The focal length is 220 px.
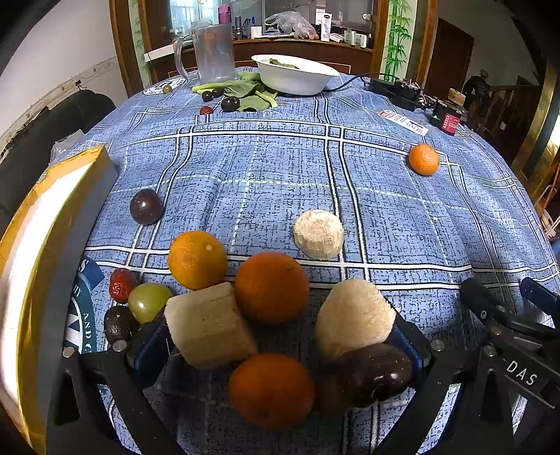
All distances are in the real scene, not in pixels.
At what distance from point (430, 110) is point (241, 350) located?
54.4cm

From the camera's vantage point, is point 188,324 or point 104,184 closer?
point 188,324

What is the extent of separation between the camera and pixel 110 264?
124 mm

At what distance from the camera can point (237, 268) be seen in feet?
0.418

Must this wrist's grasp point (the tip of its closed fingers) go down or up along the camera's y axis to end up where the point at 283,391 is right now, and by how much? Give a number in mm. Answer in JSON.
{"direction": "down", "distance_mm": 21}

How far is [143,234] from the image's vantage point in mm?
141

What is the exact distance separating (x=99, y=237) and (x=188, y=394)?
14.8cm

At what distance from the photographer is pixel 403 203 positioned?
0.161m

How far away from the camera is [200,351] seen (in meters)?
0.072

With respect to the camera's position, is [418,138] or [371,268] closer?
[371,268]

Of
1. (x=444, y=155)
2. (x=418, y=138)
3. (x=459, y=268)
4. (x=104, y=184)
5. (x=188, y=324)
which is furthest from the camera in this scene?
(x=418, y=138)

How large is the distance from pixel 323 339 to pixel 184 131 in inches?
9.02

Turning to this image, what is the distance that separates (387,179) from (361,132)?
0.061m

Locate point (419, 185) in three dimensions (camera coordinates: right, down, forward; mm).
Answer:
(140, -50, 177)

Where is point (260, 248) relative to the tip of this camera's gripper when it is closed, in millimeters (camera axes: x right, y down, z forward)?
(-11, -27, 5)

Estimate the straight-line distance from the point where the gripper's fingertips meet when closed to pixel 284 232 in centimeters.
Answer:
3.9

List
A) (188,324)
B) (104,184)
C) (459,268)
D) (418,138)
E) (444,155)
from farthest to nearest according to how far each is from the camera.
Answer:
1. (418,138)
2. (444,155)
3. (104,184)
4. (459,268)
5. (188,324)

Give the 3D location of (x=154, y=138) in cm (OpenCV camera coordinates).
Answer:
(-14.2, -11.1, 19.8)

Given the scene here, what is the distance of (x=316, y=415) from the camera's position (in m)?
0.073

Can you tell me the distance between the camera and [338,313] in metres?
0.079

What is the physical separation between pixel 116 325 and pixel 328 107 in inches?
13.43

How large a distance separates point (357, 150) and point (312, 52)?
917 mm

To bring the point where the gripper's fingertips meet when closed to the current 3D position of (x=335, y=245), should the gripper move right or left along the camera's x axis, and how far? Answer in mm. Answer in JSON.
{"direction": "right", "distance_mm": 35}

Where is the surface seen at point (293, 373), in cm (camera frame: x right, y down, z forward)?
(0.5, 5.1, 6.8)

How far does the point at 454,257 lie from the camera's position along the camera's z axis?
0.417 feet

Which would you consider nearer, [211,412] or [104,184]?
[211,412]

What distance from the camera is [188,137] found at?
199 millimetres
